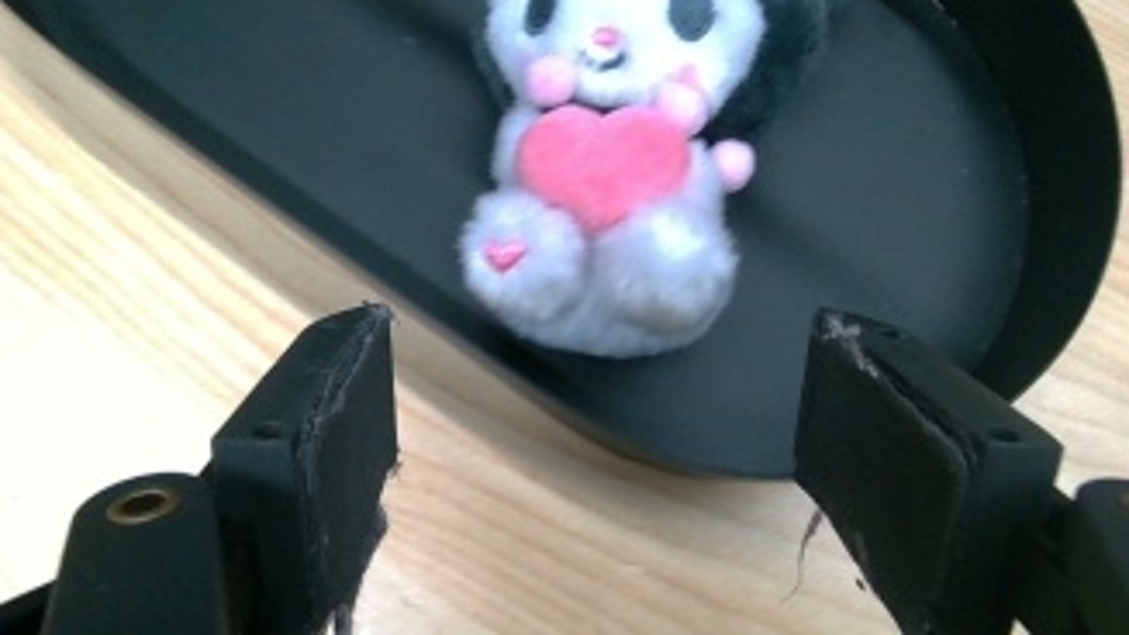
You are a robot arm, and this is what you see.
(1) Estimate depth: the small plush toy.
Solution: 14.7 cm.
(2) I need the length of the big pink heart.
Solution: 3.1 cm.
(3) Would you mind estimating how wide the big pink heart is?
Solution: 2.2 cm.
